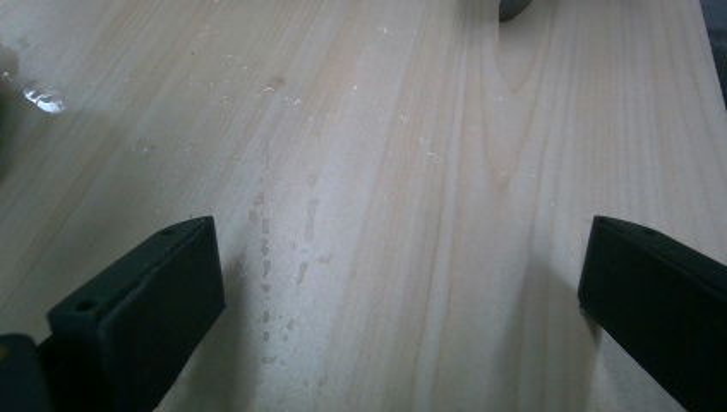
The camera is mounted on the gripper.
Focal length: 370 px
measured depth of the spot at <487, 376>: 0.09 m
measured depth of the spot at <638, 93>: 0.13 m
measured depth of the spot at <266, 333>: 0.09 m
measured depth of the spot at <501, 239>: 0.10 m
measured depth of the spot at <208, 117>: 0.12 m
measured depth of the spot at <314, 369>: 0.09 m
